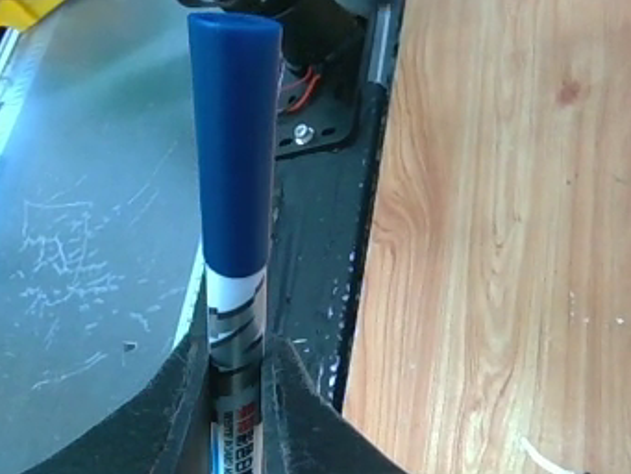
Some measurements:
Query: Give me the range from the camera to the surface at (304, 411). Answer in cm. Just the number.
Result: 9.9
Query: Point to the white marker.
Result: (232, 374)
